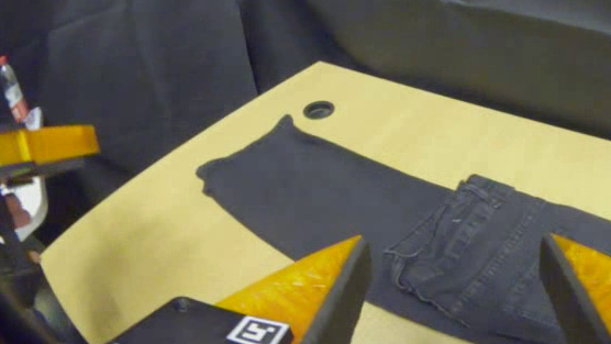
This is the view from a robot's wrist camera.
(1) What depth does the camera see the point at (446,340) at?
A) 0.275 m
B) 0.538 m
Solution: A) 0.275 m
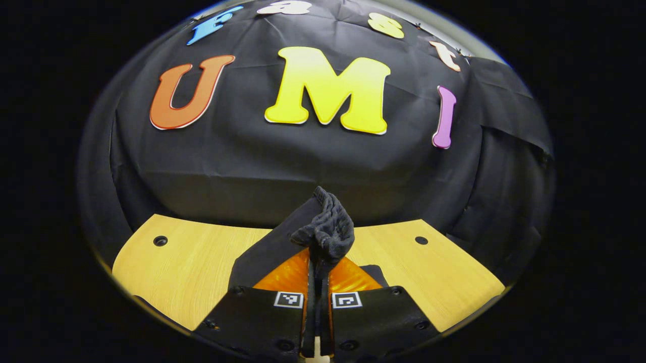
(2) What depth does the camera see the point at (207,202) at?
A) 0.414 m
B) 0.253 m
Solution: A) 0.414 m
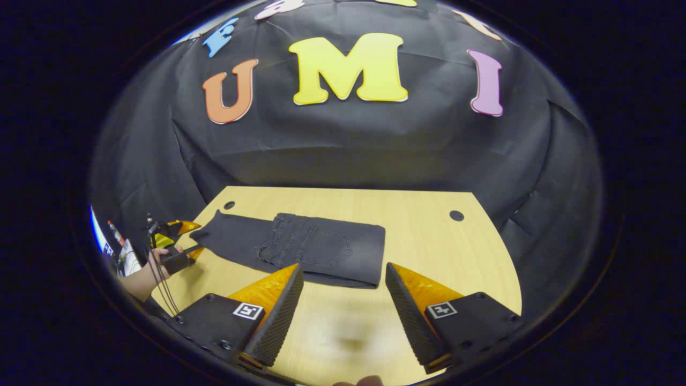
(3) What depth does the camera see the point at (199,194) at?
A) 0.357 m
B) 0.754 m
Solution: B) 0.754 m
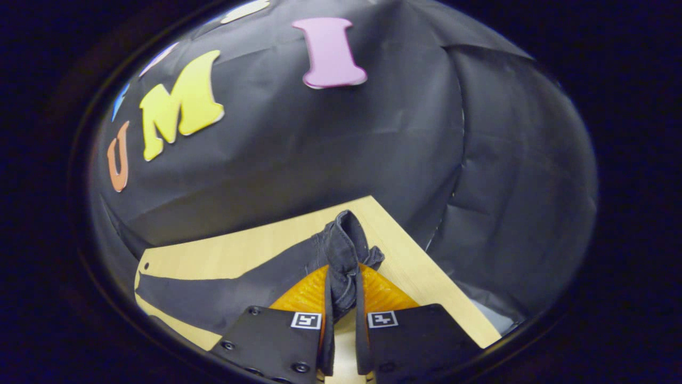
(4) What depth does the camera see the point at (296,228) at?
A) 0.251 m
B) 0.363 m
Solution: B) 0.363 m
